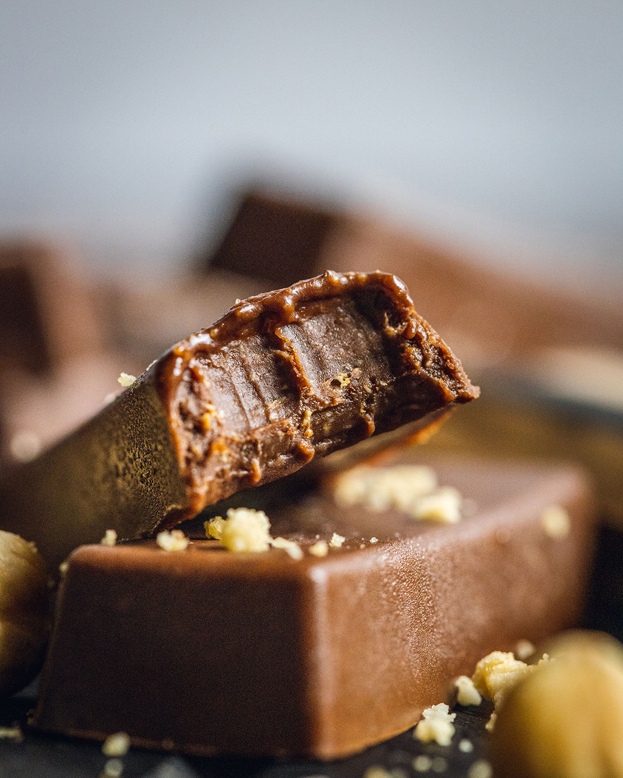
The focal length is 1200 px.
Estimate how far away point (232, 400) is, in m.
0.09
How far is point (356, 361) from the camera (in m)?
0.09
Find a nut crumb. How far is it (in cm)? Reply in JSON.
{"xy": [499, 675], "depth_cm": 9.5}
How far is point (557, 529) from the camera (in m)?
0.12
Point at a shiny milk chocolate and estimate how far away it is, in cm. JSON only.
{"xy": [315, 620], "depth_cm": 8.6}
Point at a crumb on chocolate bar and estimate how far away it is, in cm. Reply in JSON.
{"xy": [398, 492], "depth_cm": 11.4}
